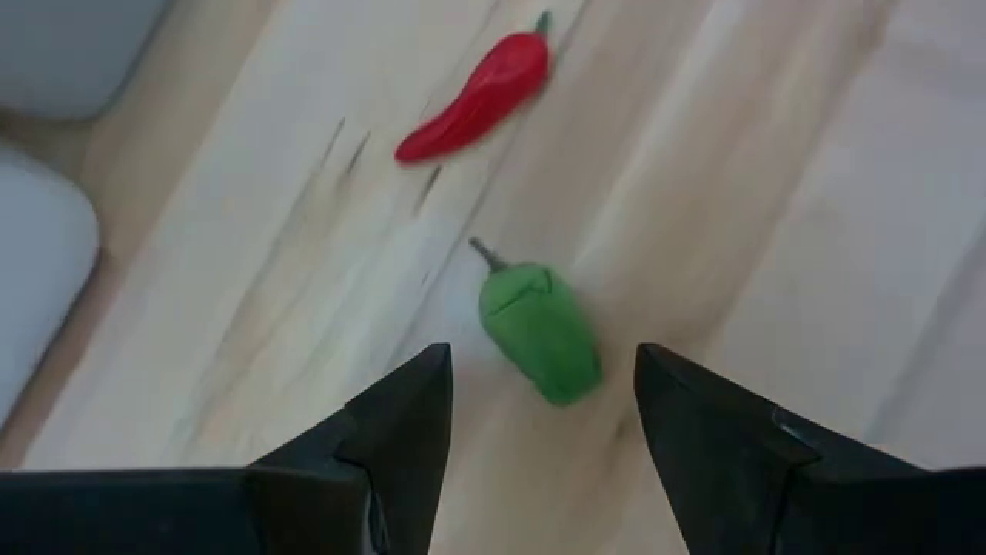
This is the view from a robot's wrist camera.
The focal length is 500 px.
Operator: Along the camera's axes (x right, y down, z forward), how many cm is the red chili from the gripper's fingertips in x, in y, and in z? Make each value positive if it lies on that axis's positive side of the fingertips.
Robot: (-0.7, -7.7, 3.3)
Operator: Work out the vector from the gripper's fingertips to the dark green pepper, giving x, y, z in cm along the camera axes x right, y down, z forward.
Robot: (-0.1, -0.9, 1.2)
